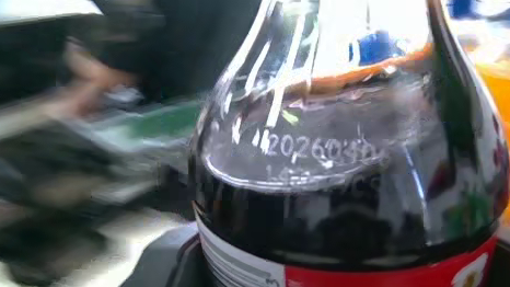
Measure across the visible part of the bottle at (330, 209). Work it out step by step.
Real size ≈ 4.9 cm
Edge pixels: (194, 209), (503, 209)
Size in pixels = 503 - 194 = 309 px
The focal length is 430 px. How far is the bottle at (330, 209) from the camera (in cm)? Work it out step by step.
Distance = focal length · real size / size in pixels = 430 · 4.9 / 309 = 6.8 cm
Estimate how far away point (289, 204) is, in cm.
6.1
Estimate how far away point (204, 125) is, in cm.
7.3
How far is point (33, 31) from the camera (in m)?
0.122
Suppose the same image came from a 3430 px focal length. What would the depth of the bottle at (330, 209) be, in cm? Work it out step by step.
Distance = focal length · real size / size in pixels = 3430 · 4.9 / 309 = 54.4 cm
